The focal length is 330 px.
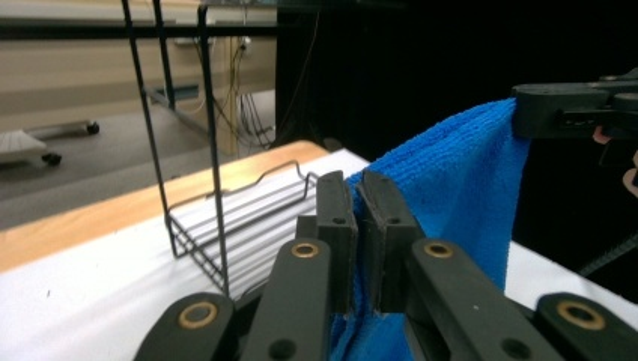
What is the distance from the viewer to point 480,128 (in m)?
0.158

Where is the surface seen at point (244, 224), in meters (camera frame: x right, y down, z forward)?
(-0.096, 0.056, 0.417)

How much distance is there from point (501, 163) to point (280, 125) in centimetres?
147.2

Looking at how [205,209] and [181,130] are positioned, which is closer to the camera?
[205,209]

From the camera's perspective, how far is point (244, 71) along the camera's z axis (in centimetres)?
158.9

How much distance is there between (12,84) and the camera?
1042 mm

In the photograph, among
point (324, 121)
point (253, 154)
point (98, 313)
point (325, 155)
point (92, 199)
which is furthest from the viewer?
point (253, 154)

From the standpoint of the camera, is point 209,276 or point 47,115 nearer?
point 209,276

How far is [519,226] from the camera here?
3.941 ft

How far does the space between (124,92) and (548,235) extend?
1669mm

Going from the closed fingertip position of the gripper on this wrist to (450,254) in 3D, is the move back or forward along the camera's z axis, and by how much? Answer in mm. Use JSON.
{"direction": "back", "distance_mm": 48}

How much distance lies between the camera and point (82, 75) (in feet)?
3.787

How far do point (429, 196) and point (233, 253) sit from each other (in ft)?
0.950

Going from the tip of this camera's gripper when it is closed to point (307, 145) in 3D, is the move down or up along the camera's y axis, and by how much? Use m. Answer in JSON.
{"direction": "up", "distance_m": 0.080}

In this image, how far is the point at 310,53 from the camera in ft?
4.417

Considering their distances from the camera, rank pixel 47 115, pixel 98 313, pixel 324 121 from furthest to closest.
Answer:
pixel 324 121 → pixel 47 115 → pixel 98 313

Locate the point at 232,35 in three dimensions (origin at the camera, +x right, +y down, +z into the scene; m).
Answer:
(-0.298, -0.498, 1.113)

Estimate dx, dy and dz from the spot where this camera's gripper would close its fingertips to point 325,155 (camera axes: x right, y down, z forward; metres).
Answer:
(0.002, -0.054, 0.489)

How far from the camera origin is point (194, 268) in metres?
0.350

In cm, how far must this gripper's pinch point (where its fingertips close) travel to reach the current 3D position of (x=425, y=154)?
4.4

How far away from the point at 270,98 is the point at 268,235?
173.1cm

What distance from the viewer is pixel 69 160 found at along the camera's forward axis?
5.050ft

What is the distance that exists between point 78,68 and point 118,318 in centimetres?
119.6

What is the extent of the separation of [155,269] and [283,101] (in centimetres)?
128.8

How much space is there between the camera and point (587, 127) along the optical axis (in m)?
0.165

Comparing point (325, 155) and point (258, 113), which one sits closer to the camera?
point (325, 155)

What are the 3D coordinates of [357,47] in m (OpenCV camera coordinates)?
(0.165, -0.583, 1.422)
